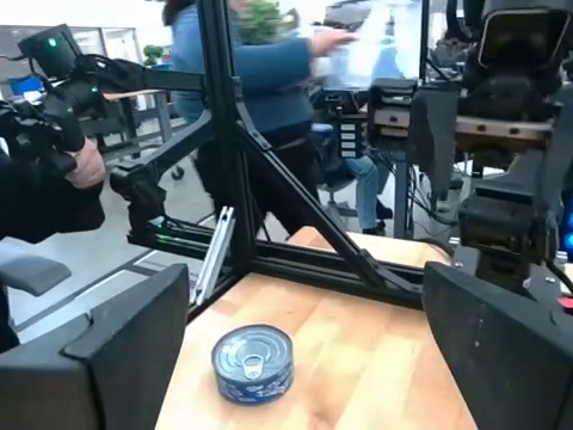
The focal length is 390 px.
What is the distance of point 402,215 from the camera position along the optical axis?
1.804 metres

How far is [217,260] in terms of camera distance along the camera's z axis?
0.569 metres

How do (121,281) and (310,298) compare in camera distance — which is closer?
(310,298)

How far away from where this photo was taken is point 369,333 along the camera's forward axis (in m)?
0.461

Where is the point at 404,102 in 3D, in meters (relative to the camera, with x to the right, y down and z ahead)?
(0.093, -0.090, 0.310)

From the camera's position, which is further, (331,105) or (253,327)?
(331,105)

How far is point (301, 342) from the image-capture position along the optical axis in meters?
0.457

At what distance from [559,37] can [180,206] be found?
3.263 meters

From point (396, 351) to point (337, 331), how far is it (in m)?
0.073

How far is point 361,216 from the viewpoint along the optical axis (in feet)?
7.337

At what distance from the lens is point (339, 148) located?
1981mm

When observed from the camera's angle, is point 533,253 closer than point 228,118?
Yes

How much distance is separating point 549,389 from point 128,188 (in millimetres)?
710

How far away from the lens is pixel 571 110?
9.28 inches

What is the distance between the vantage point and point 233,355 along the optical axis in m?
0.398

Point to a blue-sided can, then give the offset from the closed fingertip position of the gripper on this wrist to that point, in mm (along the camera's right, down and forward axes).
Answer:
(252,361), offset (-41, 129, 279)

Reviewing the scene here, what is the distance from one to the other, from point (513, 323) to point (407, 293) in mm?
443

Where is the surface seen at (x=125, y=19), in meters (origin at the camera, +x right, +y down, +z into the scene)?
(-1.907, -2.316, 4.507)
